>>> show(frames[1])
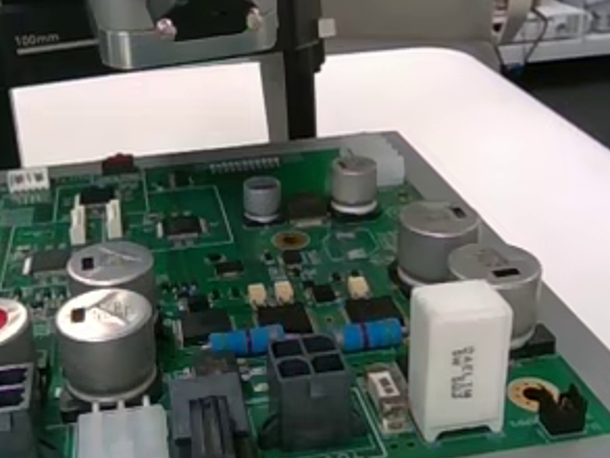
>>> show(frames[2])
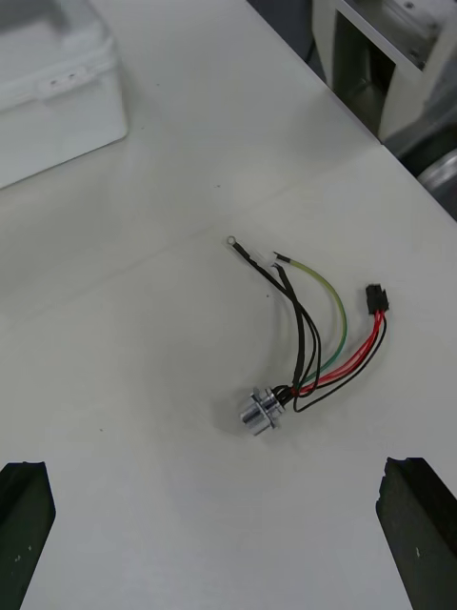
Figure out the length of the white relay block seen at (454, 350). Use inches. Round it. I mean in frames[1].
1 inch
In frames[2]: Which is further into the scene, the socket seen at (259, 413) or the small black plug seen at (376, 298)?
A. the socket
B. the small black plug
B.
